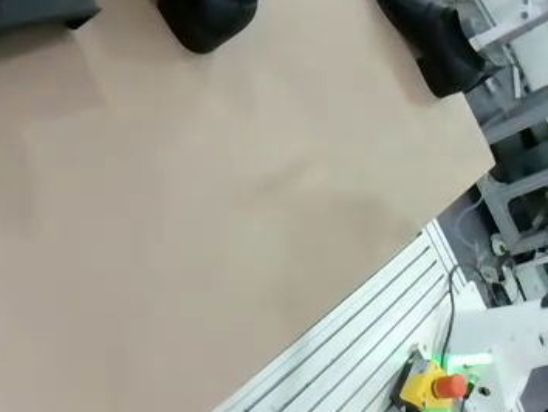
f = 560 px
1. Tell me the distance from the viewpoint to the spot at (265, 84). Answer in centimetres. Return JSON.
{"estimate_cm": 65.4}
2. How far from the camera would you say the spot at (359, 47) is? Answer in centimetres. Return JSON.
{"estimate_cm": 81.7}
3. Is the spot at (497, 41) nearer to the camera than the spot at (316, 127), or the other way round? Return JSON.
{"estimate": "spot at (316, 127)"}
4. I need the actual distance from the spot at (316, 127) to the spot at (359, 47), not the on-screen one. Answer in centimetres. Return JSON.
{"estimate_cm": 20.7}
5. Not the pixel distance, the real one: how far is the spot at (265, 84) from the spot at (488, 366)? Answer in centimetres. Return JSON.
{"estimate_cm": 57.9}
